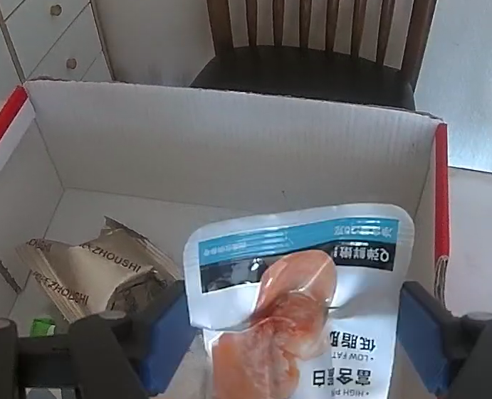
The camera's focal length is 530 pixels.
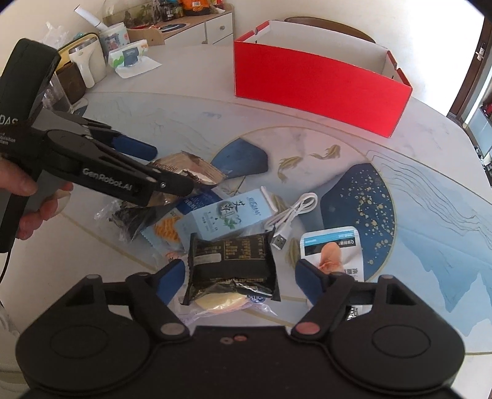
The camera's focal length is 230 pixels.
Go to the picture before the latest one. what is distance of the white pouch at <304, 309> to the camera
Approx. 0.142 m.
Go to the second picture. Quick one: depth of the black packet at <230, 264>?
Approx. 0.135 m.
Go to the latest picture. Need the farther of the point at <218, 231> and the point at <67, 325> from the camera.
The point at <218, 231>.
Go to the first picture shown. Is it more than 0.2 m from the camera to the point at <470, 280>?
Yes.
